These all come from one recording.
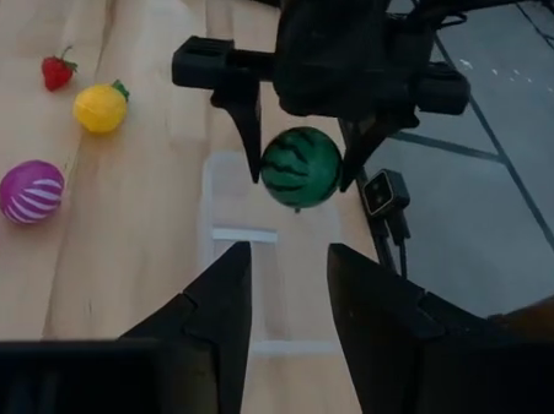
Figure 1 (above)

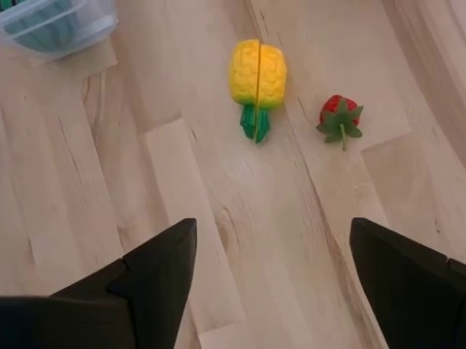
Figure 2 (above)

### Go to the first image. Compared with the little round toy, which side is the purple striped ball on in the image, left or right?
left

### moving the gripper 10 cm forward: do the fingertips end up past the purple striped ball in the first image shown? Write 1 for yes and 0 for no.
0

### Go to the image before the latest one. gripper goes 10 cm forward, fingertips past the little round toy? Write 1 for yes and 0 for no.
0

